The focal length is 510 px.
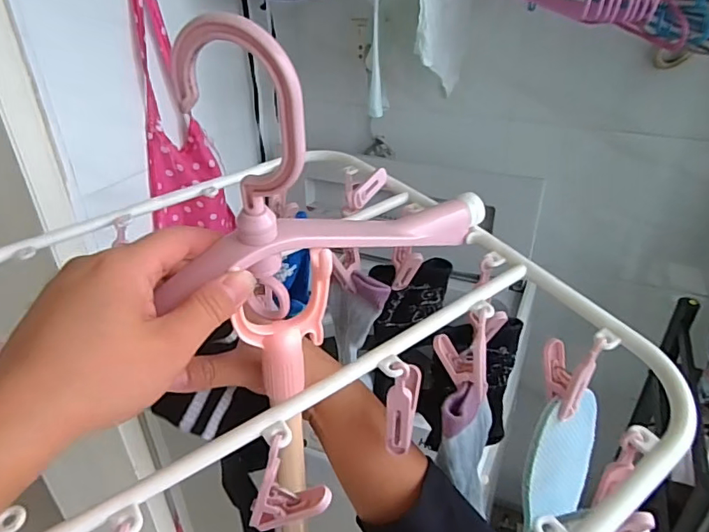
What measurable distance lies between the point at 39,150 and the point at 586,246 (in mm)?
1042

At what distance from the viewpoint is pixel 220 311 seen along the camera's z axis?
0.23 meters

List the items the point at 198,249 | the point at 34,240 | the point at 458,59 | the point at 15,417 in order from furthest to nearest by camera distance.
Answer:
the point at 458,59, the point at 34,240, the point at 198,249, the point at 15,417

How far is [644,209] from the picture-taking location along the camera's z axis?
1.04m

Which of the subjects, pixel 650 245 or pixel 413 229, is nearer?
pixel 413 229

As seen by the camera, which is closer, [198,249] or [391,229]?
[198,249]

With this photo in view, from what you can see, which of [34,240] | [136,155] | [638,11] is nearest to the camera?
[34,240]

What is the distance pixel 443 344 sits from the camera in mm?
324

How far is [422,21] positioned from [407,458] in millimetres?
558

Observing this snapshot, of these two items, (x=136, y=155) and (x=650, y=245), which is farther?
(x=650, y=245)

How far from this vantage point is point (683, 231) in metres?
0.99

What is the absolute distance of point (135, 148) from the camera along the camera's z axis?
739mm

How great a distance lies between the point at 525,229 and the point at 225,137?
55.9 centimetres

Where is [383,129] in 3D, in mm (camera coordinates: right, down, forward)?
(62, -284, 1072)

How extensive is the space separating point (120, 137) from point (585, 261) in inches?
38.24

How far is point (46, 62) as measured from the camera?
60.5 cm

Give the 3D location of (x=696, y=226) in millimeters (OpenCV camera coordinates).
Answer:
(659, -76, 966)

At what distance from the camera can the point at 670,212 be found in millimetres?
999

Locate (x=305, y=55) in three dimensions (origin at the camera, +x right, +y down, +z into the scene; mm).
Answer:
(-98, -423, 1037)

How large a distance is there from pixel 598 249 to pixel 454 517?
38.20 inches

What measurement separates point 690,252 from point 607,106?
33.2 centimetres

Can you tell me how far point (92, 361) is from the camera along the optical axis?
0.19m

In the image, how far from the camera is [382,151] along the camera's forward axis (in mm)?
1054
